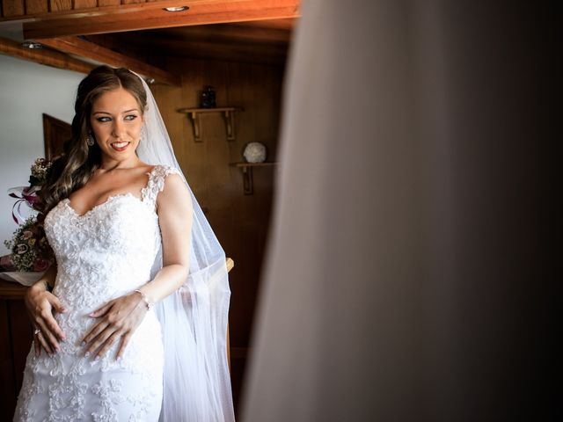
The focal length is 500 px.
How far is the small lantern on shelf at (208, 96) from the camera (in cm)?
532.8
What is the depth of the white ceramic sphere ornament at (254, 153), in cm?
523.8
